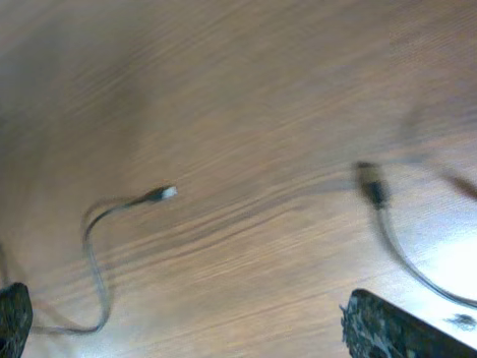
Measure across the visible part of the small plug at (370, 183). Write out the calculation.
True size: about 3.9 cm
Edge pixels: (365, 162), (378, 208)
Size in pixels = sqrt((378 - 365)^2 + (208 - 162)^2) = 48 px
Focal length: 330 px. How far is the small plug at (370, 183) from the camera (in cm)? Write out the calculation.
Depth = focal length * true size / size in pixels = 330 * 3.9 / 48 = 26.8 cm
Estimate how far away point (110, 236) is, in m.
0.340
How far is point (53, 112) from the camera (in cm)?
35.9
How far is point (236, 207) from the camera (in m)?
0.303
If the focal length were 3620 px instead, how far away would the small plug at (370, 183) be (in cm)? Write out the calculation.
Depth = focal length * true size / size in pixels = 3620 * 3.9 / 48 = 294.1 cm
